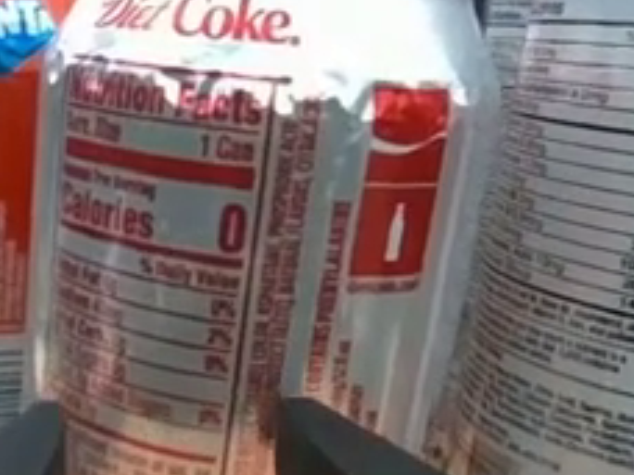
### What is the distance between the camera and point column 246, row 281?
A. 18 centimetres
B. 11 centimetres
C. 28 centimetres
B

### Estimate the distance that separates point column 246, row 281 and point column 476, row 423.
A. 10 centimetres
B. 4 centimetres
C. 6 centimetres
C

### What is the Euclidean distance between the Diet Coke can at column 257, row 331 and point column 362, row 218?
A. 2 centimetres
B. 3 centimetres
A

### distance camera point column 212, row 162
A. 11 centimetres
B. 7 centimetres
A

